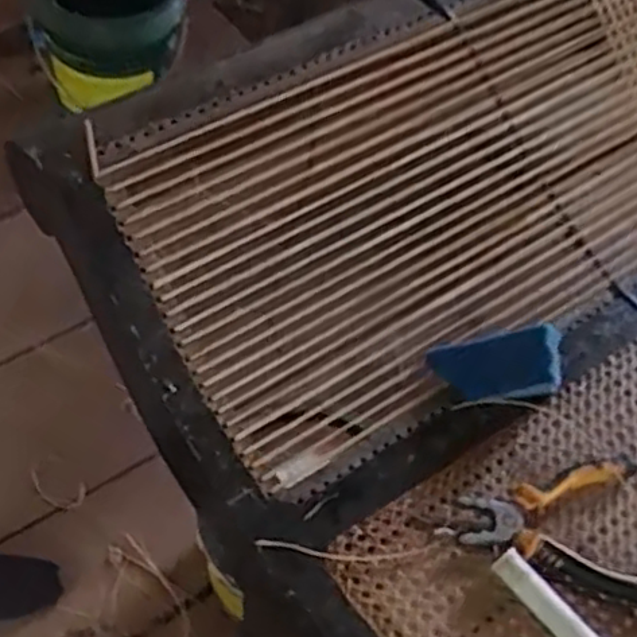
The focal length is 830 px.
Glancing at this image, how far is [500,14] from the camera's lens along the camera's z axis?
0.799 m

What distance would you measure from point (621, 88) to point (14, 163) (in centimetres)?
58.7

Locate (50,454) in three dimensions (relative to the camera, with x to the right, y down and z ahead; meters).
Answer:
(-0.463, 0.236, 1.387)

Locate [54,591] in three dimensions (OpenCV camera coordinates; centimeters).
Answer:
(-42.7, 44.2, 127.4)

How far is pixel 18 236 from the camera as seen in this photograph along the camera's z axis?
1.586m

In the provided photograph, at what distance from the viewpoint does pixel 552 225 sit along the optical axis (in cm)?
80.7

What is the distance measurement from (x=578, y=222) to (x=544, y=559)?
1.097 feet

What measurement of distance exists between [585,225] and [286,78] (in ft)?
1.018

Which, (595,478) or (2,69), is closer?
(595,478)

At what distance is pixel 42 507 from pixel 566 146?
3.264ft

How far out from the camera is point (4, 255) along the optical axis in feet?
5.165

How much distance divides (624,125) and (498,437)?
365 millimetres

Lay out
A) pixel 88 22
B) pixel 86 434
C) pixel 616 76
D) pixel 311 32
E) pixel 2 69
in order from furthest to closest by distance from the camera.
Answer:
pixel 2 69
pixel 88 22
pixel 86 434
pixel 616 76
pixel 311 32

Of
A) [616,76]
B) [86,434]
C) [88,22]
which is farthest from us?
[88,22]

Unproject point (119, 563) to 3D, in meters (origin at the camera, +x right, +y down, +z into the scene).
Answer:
(-0.327, 0.403, 1.304)

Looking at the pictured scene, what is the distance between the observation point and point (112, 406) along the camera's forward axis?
1.437 meters

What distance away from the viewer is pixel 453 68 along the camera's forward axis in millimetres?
779

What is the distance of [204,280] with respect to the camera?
2.162 ft

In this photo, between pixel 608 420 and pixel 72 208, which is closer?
pixel 72 208

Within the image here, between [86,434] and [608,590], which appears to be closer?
[608,590]

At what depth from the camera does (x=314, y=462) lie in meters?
0.657

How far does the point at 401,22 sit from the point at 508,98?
12.0cm

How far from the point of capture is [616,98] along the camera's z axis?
86.7 cm
